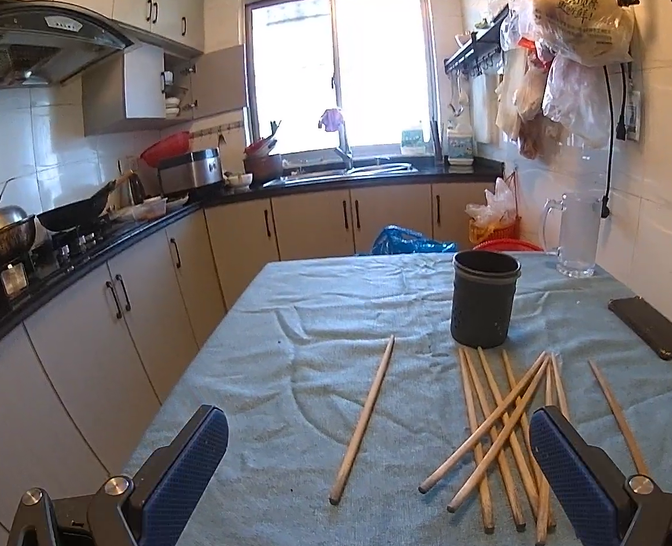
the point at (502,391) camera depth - 32.0cm
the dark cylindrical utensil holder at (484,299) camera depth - 37.1cm
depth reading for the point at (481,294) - 37.0cm
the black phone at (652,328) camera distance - 35.1cm
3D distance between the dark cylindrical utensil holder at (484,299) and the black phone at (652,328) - 28.3cm
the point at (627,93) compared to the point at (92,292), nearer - The point at (627,93)
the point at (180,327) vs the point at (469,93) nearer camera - The point at (180,327)
